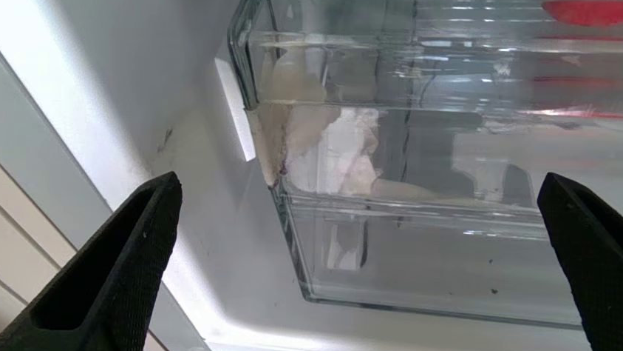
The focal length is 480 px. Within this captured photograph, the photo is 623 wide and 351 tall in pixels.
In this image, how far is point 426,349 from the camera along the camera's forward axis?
0.226m

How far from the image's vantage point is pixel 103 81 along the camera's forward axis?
0.420 ft

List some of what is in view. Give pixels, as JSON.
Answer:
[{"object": "clear plastic fridge drawer", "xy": [440, 260]}]

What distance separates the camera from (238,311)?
0.743 feet

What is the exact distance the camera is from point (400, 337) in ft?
0.751

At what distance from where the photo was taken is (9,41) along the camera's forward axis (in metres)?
0.118

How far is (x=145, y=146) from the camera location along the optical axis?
0.487 feet

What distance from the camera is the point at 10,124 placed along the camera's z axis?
5.42 inches

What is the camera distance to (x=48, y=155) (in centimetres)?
14.6

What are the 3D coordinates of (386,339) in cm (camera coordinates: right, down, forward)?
(3.6, 8.0, 22.8)
